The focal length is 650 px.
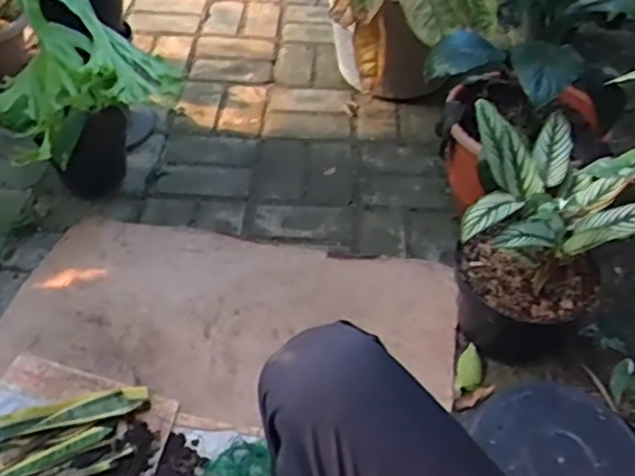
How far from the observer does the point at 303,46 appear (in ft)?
5.723

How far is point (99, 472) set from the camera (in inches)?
35.23

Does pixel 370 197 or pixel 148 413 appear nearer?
pixel 148 413

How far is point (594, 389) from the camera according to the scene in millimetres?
1016

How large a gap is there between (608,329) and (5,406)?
0.921 meters

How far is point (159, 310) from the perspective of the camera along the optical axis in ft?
3.517

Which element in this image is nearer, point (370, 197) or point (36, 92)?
point (36, 92)

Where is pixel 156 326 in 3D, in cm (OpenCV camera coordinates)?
(-25.7, 14.2, 105.4)

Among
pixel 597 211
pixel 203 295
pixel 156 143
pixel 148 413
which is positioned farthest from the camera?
pixel 156 143

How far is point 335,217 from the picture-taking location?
127.4cm

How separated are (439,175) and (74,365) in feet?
2.582

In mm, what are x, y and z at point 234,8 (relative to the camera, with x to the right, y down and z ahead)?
(-233, -642, 1834)

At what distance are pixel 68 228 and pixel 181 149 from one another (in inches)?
11.94

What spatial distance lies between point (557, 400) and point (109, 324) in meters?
0.707

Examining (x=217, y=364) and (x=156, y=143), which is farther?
(x=156, y=143)

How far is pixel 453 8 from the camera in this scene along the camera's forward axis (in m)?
1.348

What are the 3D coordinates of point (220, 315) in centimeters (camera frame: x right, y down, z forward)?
(-15.6, 12.5, 106.1)

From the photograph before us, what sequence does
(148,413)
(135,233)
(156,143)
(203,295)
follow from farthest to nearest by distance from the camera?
(156,143) → (135,233) → (203,295) → (148,413)

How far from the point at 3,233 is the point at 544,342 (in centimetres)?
95.3

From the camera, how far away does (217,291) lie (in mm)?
1099

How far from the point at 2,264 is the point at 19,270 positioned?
32 millimetres

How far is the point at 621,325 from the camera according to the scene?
1.086 m

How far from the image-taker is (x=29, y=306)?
1094 mm
